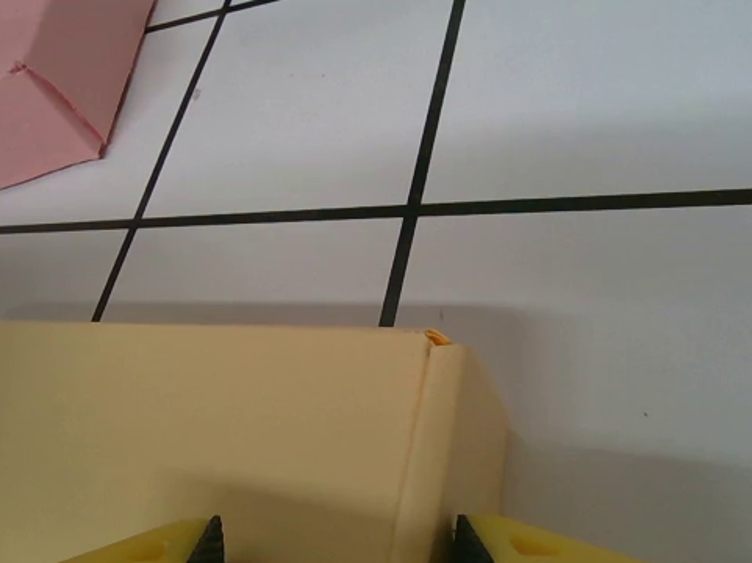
Prompt: Compared with the creased side strip at (444, 459), is the gripper farther left?
Response: yes

Prompt: Should the gripper be moved down or up in the picture so that it moves away from the creased side strip at (444, 459)?
Response: down

